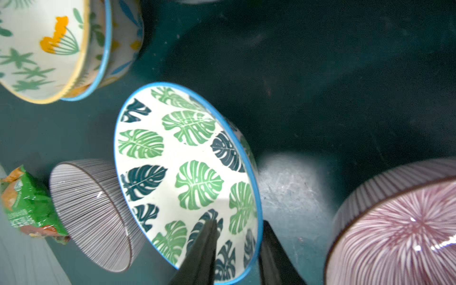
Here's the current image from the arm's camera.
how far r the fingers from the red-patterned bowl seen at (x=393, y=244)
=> 109mm
